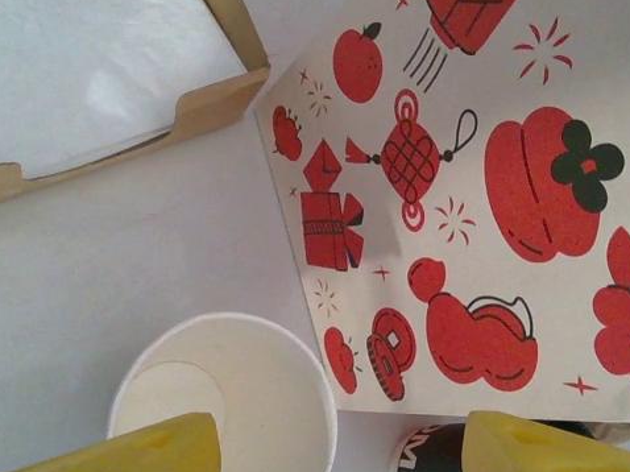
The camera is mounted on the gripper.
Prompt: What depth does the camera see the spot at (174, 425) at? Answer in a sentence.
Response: Along the camera's viewing axis, the spot at (174, 425) is 85 mm out.

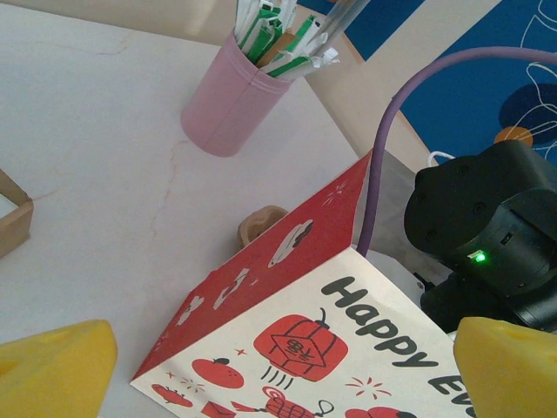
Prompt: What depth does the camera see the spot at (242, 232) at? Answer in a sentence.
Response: Along the camera's viewing axis, the spot at (242, 232) is 403 mm out.

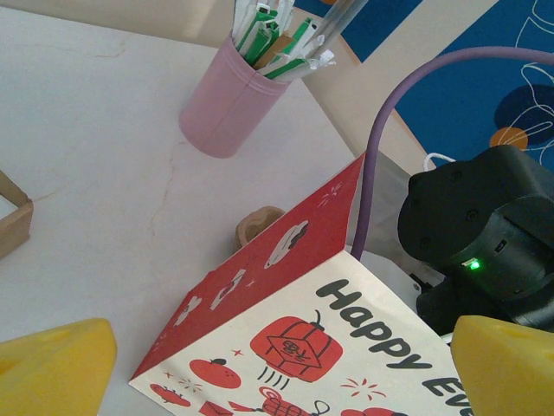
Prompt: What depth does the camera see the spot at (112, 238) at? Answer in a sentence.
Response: Along the camera's viewing axis, the spot at (112, 238) is 361 mm out.

